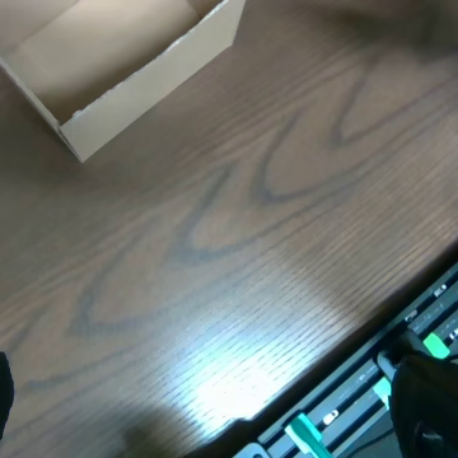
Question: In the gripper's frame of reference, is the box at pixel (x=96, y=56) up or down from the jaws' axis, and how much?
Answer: Up: 48 millimetres

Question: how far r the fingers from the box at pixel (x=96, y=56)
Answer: Around 379 millimetres

